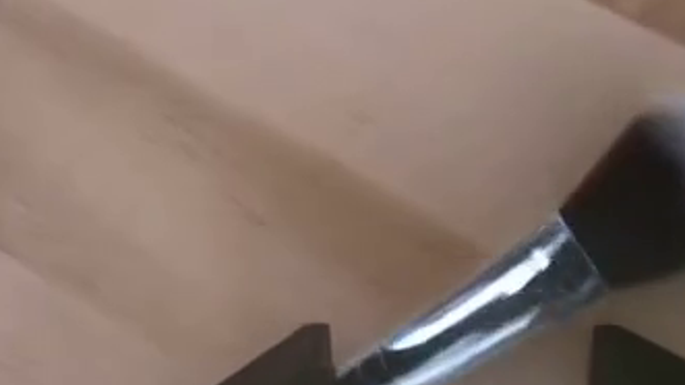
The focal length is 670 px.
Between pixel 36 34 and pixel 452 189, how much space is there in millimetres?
80

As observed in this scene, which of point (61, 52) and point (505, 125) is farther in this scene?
point (61, 52)

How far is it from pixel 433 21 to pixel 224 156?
0.04 meters

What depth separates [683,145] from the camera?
3.44 inches

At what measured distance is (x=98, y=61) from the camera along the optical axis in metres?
0.12

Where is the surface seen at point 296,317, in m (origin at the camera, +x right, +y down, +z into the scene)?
(-0.007, 0.021, 0.114)

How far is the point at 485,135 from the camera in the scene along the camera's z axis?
0.10m

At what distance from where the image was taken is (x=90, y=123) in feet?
0.41

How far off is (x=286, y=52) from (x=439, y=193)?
3.3 centimetres

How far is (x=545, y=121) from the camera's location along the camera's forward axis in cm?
9.7

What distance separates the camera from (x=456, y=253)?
10.3 cm

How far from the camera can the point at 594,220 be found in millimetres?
90

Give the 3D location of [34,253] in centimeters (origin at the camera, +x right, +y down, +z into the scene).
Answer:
(-5.8, 1.2, 13.2)

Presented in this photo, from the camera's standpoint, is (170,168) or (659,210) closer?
(659,210)

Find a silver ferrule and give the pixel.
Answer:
[470,319]

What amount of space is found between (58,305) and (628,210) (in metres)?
0.10

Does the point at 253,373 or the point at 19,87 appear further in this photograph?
the point at 19,87

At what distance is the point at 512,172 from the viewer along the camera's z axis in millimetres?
99
